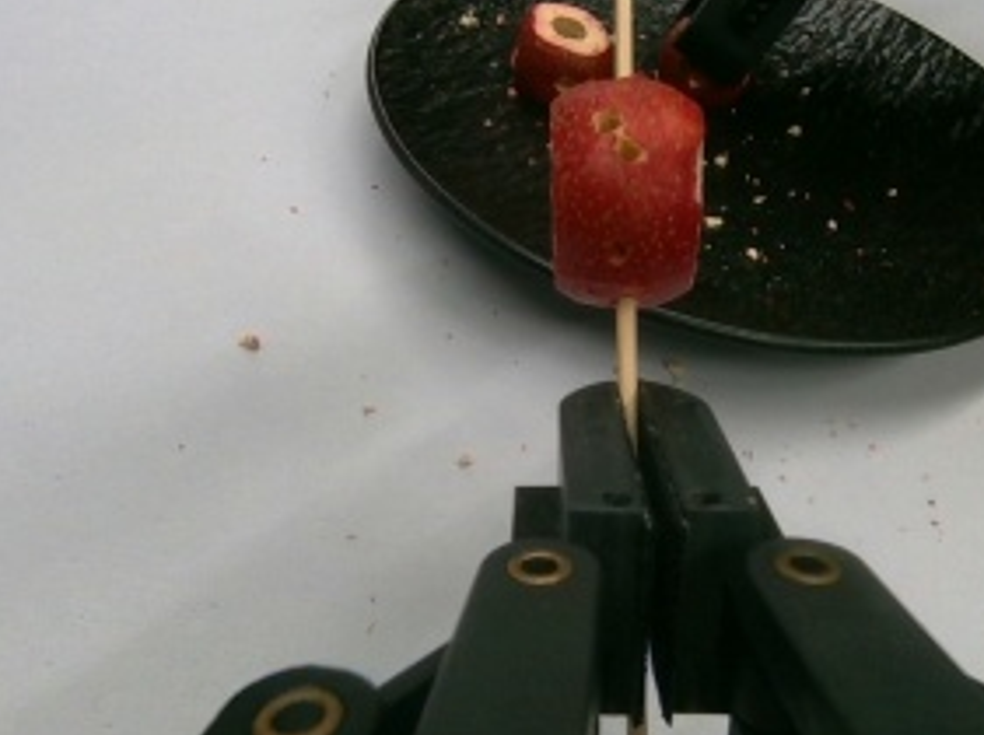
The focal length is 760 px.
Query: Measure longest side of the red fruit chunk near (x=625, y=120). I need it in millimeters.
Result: about 27 mm
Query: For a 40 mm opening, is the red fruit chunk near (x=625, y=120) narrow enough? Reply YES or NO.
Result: YES
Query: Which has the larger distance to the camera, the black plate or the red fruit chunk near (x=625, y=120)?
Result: the black plate
